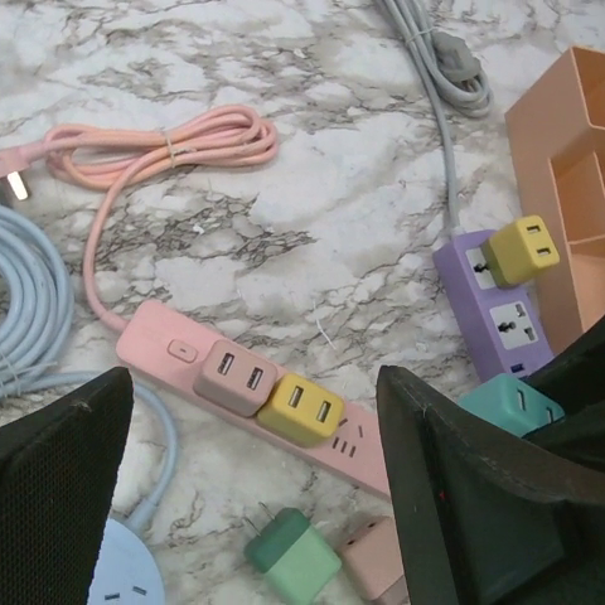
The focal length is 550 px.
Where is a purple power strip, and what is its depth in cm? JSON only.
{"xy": [497, 318], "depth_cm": 41.4}
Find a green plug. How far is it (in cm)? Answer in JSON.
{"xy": [289, 553], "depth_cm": 32.2}
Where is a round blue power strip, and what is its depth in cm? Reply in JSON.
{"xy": [132, 572], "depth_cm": 29.5}
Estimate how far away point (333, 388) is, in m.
0.393
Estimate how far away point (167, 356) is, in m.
0.340
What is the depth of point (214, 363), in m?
0.299
